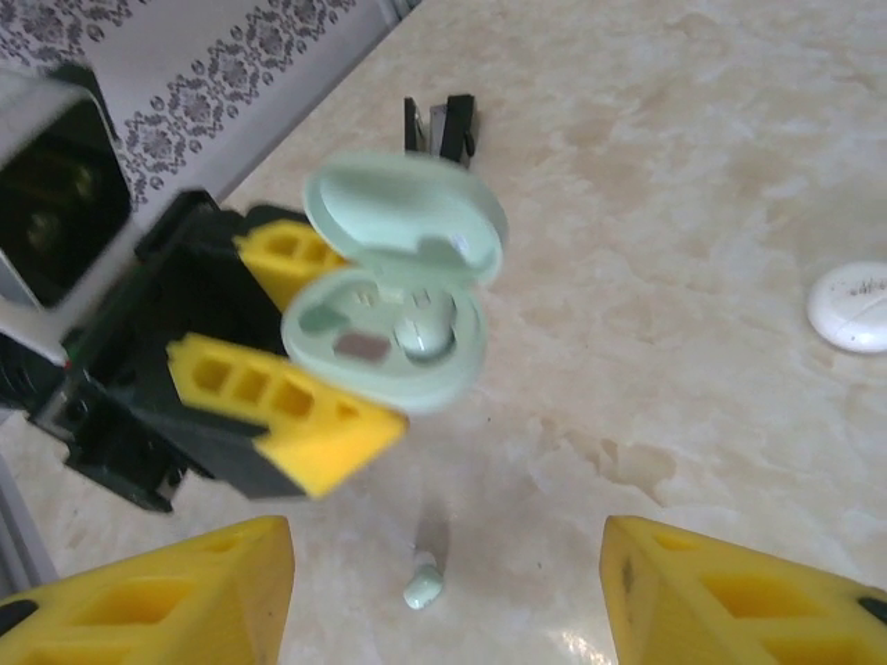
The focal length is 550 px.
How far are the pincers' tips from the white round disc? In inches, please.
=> 10.6 inches
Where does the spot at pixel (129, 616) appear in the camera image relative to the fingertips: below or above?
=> below
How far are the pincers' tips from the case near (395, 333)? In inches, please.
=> 2.5 inches
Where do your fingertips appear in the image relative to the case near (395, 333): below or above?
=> below
